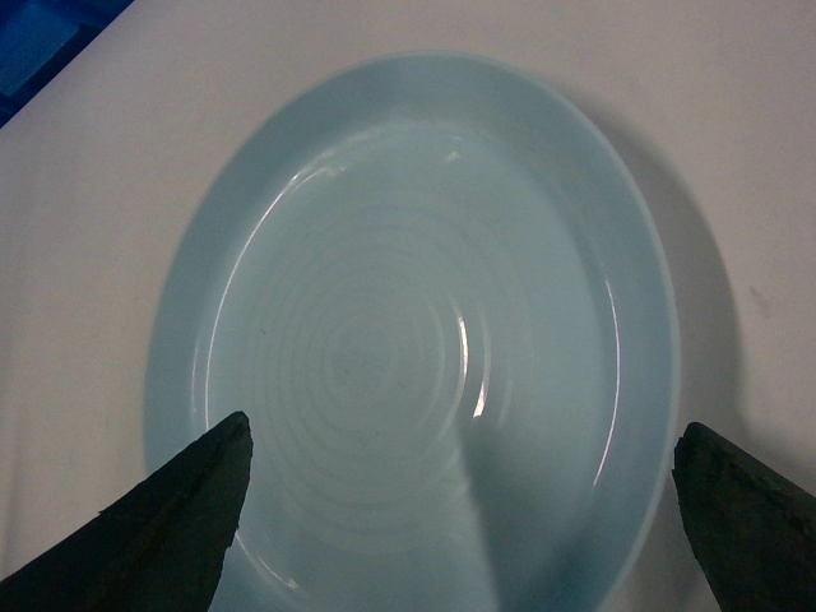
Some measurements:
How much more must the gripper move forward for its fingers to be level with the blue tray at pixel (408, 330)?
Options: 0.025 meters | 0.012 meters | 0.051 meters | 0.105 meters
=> 0.051 meters
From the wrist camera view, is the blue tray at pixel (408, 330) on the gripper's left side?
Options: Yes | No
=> Yes
